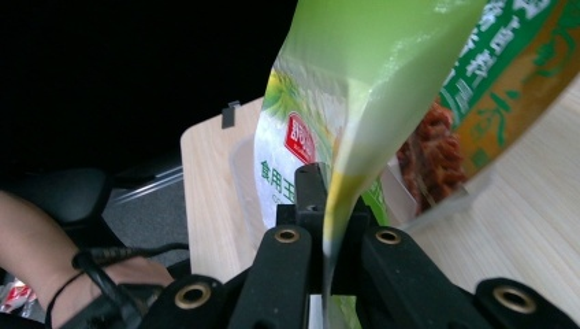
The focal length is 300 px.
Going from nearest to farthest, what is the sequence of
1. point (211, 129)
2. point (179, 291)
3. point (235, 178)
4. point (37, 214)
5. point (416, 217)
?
point (179, 291) < point (416, 217) < point (235, 178) < point (37, 214) < point (211, 129)

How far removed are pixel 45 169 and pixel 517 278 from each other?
54.12 inches

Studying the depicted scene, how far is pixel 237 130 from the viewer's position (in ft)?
1.53

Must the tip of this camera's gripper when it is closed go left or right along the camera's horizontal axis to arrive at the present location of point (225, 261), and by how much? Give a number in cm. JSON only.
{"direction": "left", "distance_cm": 8.5}

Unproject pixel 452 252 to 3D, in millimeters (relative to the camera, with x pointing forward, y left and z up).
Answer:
(294, -161, -88)

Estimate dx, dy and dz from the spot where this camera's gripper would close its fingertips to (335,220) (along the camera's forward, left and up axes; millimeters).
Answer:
(-38, -3, -7)

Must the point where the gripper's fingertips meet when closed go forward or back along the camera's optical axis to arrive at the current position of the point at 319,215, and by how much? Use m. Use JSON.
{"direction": "back", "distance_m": 0.034}

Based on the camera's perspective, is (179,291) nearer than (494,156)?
Yes

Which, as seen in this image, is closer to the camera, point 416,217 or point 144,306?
point 144,306

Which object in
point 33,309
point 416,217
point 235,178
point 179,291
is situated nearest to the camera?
point 179,291

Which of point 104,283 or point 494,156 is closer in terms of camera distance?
point 104,283

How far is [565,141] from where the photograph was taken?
326 millimetres

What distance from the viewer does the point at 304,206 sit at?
0.08 meters

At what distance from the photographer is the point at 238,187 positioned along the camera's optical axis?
299mm

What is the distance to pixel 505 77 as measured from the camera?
206 millimetres

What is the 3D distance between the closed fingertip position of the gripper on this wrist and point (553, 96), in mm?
151

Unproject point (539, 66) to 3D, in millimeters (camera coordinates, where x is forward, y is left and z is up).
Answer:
(179, -151, 59)

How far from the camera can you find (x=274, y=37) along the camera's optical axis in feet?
3.03

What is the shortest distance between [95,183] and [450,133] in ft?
1.42

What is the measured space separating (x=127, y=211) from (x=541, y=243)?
53.84 inches

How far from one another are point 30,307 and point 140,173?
594mm

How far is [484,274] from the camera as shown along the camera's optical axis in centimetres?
27.6

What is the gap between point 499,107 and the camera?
20.5 cm

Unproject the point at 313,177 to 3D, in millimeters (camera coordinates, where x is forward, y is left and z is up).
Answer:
(99, -8, -4)

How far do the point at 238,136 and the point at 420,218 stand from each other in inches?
11.30

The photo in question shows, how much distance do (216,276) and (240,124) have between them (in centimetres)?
23.4

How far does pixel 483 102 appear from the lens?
8.84 inches
